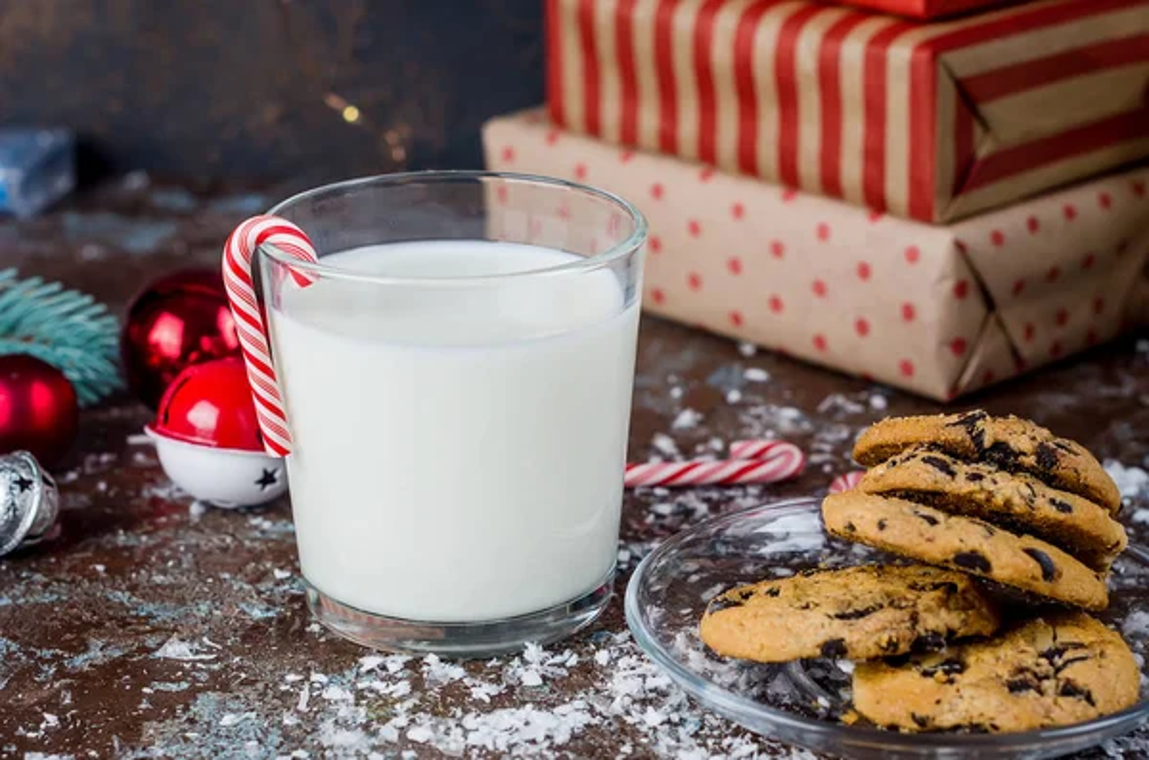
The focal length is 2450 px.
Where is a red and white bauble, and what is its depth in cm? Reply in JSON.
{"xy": [215, 437], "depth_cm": 59.2}
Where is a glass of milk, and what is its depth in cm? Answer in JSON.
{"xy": [456, 402], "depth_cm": 50.2}
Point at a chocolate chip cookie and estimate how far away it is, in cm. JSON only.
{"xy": [849, 615], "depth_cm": 48.3}
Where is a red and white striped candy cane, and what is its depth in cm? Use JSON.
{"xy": [253, 316], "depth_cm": 52.8}
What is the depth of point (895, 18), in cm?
66.5
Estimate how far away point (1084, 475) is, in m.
0.51
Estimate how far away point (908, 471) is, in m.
0.50
